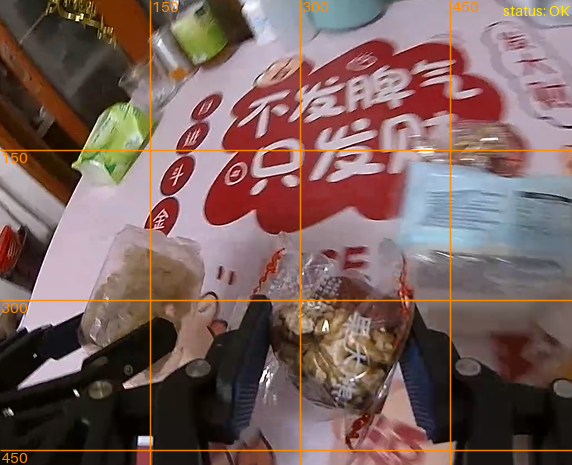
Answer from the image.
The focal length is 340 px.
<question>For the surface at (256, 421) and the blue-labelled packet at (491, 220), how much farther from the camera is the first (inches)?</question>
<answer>About 1.2 inches.</answer>
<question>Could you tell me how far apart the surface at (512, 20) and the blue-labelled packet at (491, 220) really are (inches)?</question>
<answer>About 14.2 inches.</answer>
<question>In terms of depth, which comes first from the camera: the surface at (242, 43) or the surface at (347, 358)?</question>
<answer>The surface at (347, 358).</answer>
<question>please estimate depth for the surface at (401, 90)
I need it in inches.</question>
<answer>About 13.1 inches.</answer>
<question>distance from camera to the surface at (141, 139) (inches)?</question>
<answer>About 19.7 inches.</answer>
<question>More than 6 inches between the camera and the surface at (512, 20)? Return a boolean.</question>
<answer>True</answer>
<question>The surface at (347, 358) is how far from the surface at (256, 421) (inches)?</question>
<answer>About 6.5 inches.</answer>
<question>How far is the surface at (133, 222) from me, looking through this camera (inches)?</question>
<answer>About 16.1 inches.</answer>
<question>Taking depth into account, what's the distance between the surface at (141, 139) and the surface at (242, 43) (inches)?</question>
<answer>About 10.6 inches.</answer>
